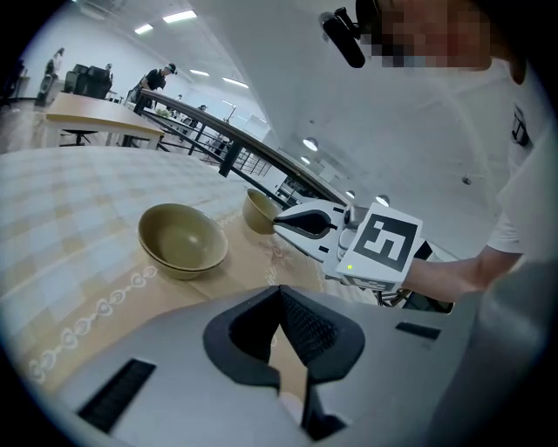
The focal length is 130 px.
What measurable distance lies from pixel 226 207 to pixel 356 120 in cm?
418.0

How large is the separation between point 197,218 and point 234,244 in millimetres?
97

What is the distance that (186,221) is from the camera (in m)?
0.184

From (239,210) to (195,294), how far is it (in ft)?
0.948

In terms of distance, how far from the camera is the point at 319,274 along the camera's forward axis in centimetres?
35.0

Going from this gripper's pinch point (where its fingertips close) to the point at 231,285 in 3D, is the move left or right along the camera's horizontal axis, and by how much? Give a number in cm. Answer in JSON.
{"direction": "left", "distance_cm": 7.9}

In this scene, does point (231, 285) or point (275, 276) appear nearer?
point (231, 285)

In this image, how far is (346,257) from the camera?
0.123 metres

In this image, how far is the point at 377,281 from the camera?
99 mm

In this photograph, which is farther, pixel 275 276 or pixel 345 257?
pixel 275 276

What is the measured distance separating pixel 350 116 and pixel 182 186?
4.232m

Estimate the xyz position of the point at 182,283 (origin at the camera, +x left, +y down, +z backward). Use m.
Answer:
(0.123, 0.079, -0.139)

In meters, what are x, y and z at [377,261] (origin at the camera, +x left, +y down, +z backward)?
(-0.093, 0.037, -0.103)

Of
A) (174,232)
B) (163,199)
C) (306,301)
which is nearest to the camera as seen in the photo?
(306,301)

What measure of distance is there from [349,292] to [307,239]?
309 millimetres

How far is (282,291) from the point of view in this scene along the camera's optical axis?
9.9cm

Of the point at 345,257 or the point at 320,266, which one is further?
the point at 320,266

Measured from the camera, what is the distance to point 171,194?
0.258 m

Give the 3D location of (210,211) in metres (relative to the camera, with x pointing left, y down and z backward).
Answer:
(0.168, -0.025, -0.307)

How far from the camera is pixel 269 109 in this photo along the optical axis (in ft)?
10.721

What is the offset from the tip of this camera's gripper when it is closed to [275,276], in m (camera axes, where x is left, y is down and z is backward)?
(0.014, 0.057, -0.145)

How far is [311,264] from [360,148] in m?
4.844

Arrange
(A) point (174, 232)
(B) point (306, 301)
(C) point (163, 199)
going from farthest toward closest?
(C) point (163, 199) > (A) point (174, 232) > (B) point (306, 301)

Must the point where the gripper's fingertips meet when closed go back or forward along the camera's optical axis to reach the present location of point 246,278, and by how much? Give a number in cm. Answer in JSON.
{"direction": "forward", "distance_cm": 10.2}

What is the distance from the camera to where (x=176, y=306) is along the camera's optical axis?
114mm

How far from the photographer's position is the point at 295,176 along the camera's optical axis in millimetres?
784

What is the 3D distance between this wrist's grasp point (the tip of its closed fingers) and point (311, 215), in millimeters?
119
